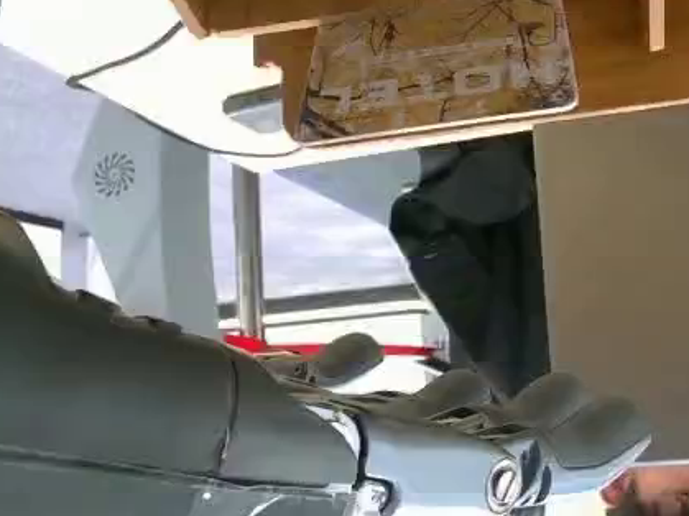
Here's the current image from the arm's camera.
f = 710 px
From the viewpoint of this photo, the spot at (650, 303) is 0.283 m away.
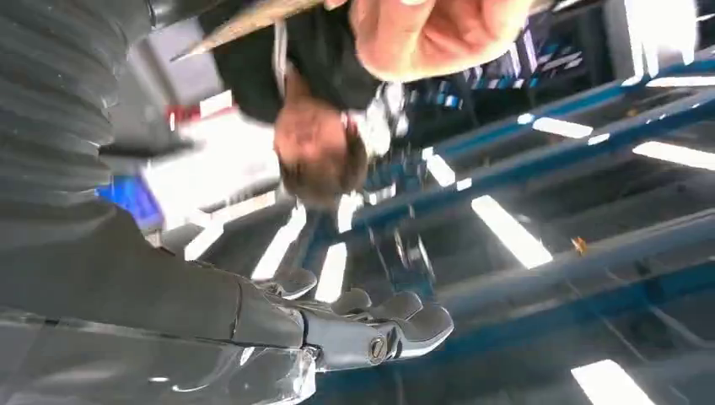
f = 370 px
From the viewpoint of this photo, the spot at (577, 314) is 2.067 m away.
